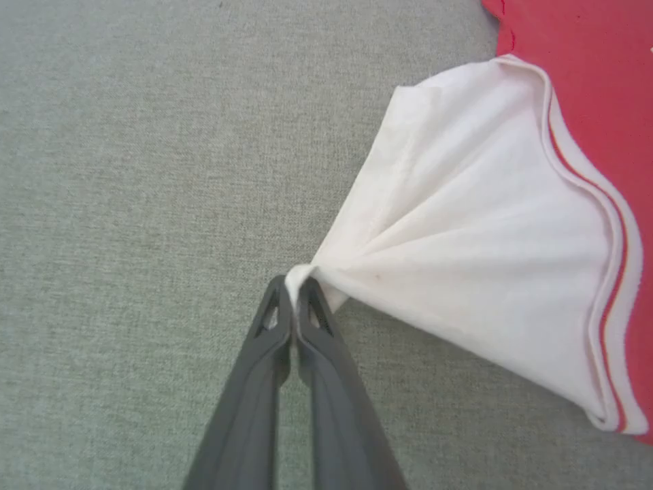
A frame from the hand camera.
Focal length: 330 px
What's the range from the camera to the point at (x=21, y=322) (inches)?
4.2
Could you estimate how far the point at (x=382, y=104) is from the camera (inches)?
6.1
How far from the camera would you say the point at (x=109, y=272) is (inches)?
4.5
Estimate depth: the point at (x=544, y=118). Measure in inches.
5.8
